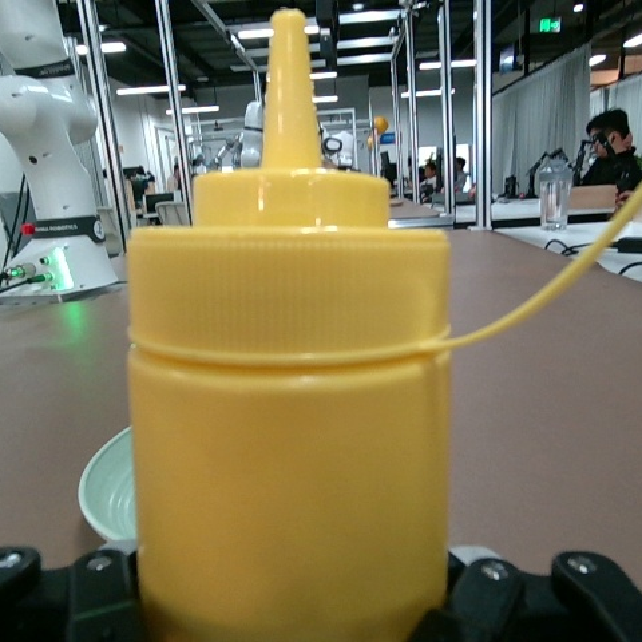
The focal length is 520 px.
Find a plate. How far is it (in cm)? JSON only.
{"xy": [106, 484], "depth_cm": 29.1}
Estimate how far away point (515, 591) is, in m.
0.101
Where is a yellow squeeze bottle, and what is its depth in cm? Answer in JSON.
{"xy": [290, 401], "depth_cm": 7.7}
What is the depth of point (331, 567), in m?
0.083
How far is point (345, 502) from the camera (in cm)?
8.1
